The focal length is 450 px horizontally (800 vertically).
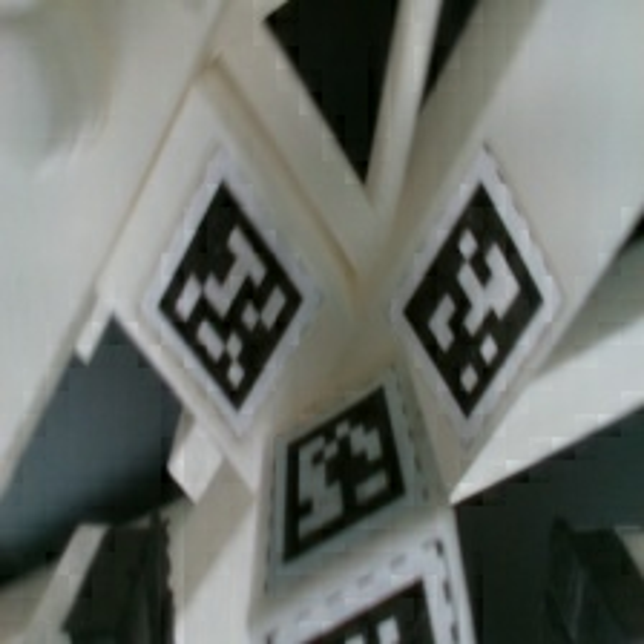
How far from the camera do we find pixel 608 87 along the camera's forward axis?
86 mm

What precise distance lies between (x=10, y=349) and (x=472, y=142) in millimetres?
92

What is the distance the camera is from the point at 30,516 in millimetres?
205

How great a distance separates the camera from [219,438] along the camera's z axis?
100 mm

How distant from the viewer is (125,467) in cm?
20.1

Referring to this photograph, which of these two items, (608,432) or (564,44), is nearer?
(564,44)

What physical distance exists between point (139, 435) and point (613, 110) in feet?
0.60

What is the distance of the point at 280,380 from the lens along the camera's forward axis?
97 millimetres

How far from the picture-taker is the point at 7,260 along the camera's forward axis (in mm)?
84

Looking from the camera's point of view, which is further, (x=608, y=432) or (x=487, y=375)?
(x=608, y=432)

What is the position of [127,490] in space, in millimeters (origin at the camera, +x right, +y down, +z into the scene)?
(-89, 44, 204)

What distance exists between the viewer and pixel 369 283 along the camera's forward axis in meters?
0.10

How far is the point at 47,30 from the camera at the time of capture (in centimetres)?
7.1

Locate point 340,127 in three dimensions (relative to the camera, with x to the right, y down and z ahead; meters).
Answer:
(0.005, -0.040, 0.172)

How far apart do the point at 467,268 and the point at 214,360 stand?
5.3 centimetres

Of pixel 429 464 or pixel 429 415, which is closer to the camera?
pixel 429 464

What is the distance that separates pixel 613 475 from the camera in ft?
0.70

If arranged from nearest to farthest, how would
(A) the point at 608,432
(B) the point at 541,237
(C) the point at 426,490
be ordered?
(C) the point at 426,490 < (B) the point at 541,237 < (A) the point at 608,432

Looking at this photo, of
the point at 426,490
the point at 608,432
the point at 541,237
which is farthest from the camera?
the point at 608,432

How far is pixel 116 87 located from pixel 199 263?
0.02 meters

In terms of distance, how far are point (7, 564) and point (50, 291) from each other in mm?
168

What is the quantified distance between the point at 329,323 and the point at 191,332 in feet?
0.09

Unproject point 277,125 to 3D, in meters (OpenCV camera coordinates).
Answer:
(-0.010, -0.022, 0.094)
